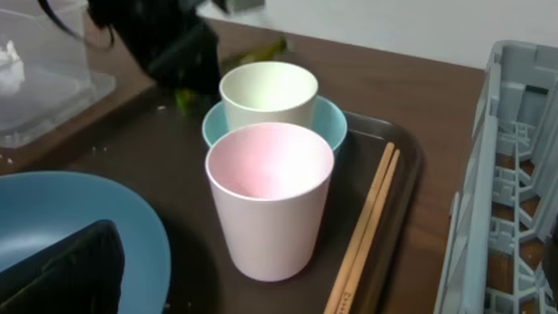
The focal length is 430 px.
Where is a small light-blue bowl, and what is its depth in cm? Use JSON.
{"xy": [328, 117], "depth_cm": 38.0}
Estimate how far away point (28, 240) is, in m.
0.280
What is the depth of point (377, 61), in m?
0.602
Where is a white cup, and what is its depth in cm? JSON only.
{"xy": [270, 160], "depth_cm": 29.3}
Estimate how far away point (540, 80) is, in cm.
42.3
